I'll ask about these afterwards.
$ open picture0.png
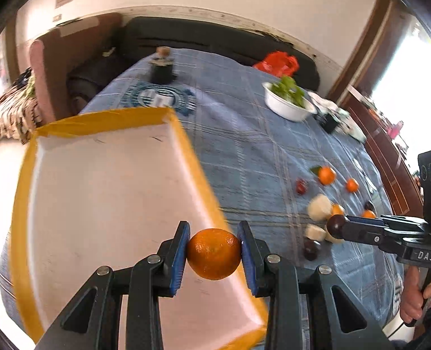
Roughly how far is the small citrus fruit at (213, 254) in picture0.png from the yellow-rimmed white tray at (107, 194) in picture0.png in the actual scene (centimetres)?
15.4
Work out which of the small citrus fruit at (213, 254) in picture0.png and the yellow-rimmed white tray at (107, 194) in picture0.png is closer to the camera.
small citrus fruit
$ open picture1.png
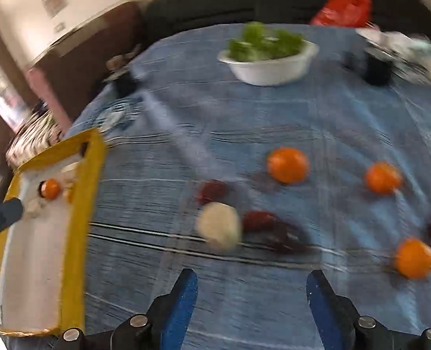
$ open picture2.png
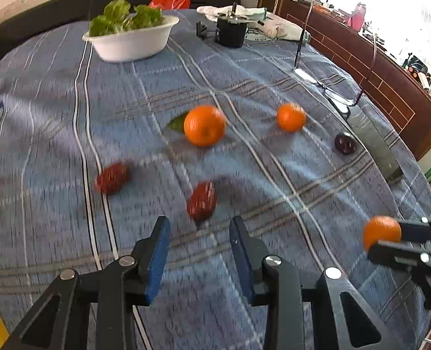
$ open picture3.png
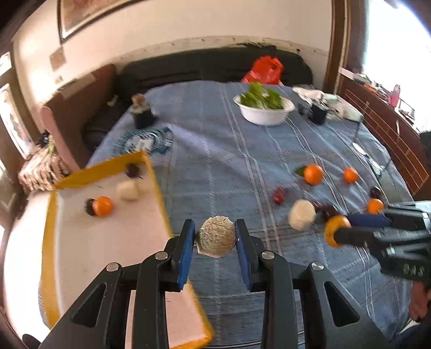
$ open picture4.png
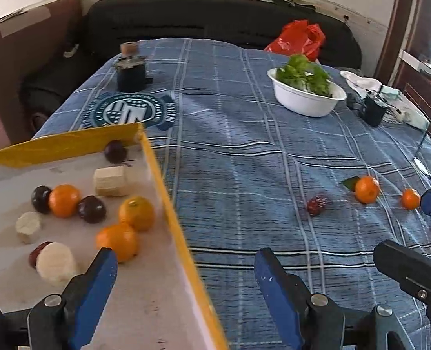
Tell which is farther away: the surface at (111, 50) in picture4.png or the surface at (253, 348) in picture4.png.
surface at (111, 50) in picture4.png
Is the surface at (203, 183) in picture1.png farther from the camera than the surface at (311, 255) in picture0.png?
Yes
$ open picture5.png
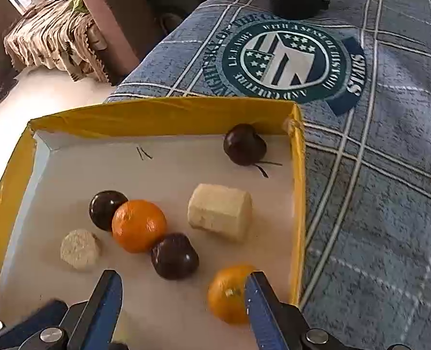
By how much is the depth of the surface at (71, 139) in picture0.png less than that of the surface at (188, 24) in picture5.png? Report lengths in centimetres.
12.2
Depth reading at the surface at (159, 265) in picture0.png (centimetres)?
7.1
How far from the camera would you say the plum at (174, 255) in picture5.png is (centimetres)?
16.6
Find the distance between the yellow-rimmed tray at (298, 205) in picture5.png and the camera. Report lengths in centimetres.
16.1
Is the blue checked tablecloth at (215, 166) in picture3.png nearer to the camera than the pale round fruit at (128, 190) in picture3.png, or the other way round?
pale round fruit
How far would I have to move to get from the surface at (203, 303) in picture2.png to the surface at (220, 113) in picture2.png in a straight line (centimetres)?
15.3
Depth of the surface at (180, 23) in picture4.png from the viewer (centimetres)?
127.7
